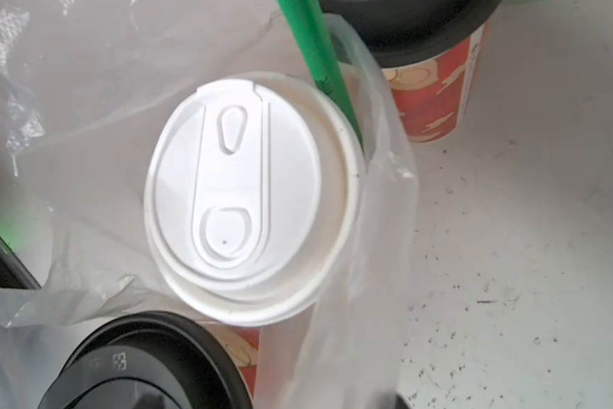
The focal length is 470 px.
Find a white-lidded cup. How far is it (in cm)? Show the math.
Location: (251, 202)
Edge pixels: (200, 312), (300, 81)
Size in the image = sqrt((300 - 200)^2 + (312 - 81)^2) = 252 px
Physical size: about 8.5 cm
Distance = focal length * physical size / size in the image = 470 * 8.5 / 252 = 15.9 cm
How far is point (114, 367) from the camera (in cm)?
17.3
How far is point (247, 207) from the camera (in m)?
0.166
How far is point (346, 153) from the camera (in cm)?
16.1
